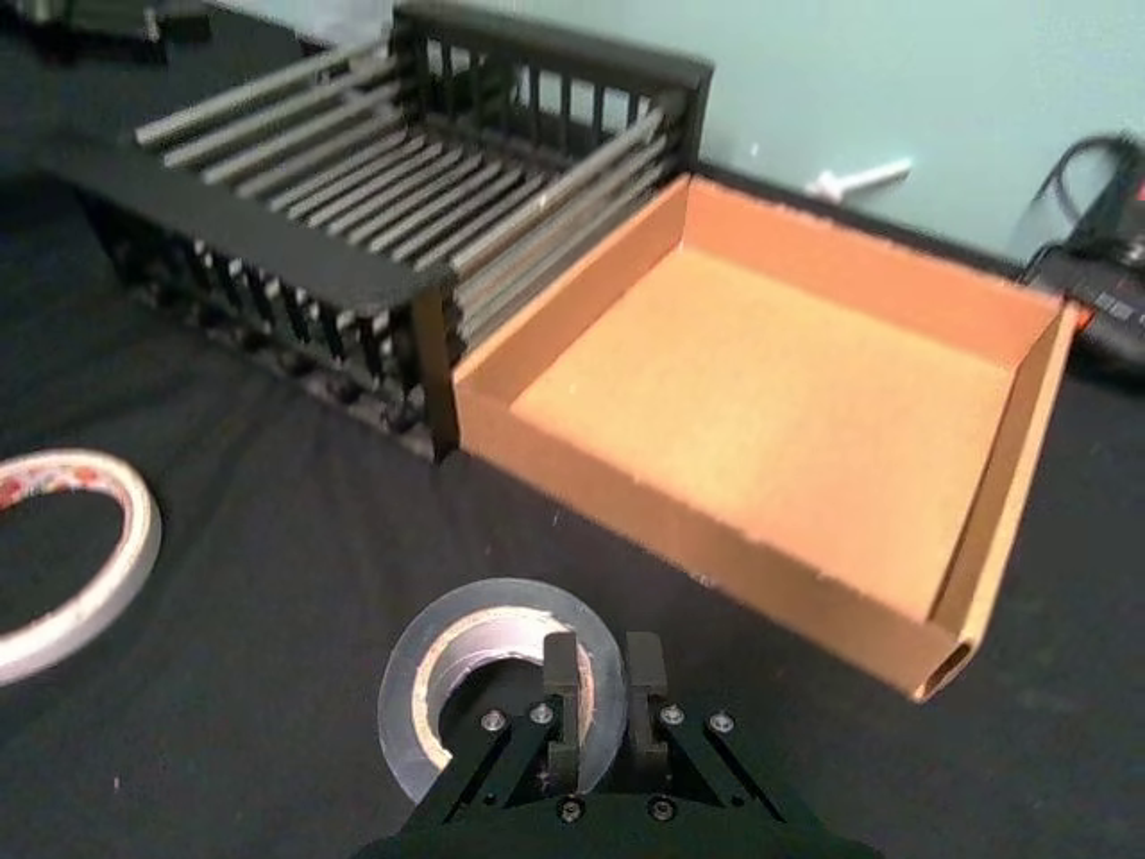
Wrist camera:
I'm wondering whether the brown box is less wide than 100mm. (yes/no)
No.
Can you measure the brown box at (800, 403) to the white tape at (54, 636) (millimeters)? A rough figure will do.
301mm.
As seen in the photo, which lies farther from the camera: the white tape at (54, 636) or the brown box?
The brown box.
